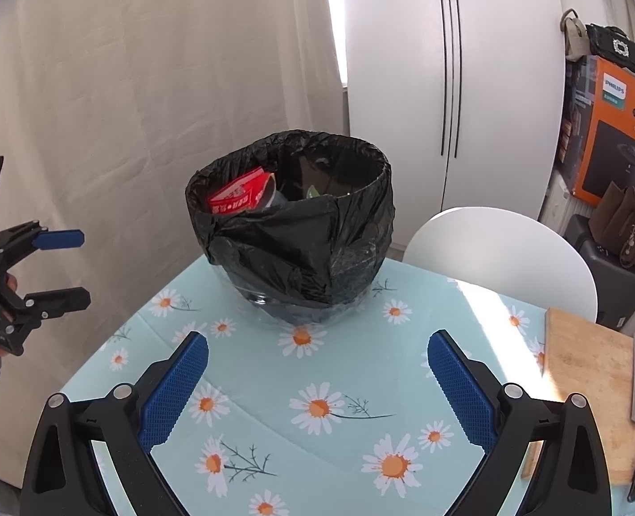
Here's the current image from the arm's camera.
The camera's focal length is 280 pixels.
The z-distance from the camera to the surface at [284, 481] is 20.2 cm.
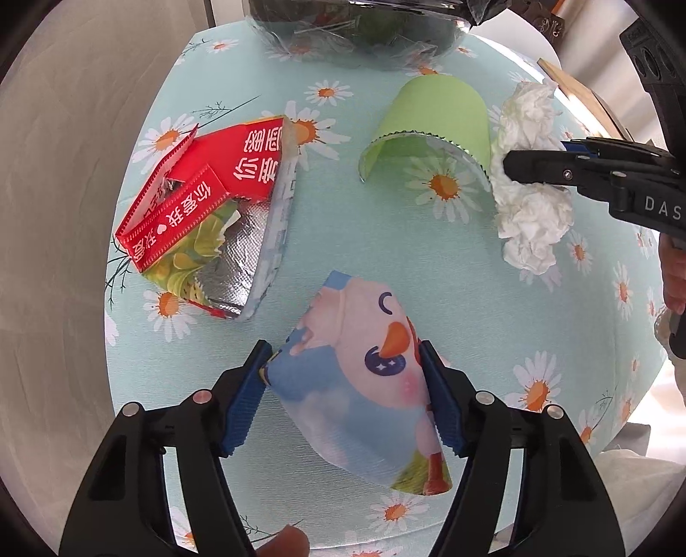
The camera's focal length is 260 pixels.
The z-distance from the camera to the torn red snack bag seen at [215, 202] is 12.5 cm.
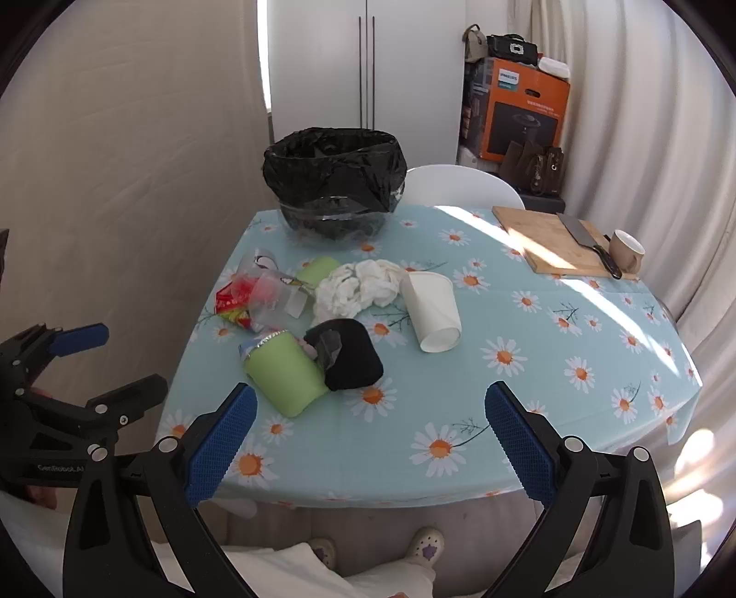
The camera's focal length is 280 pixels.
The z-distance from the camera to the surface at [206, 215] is 73.0 cm.
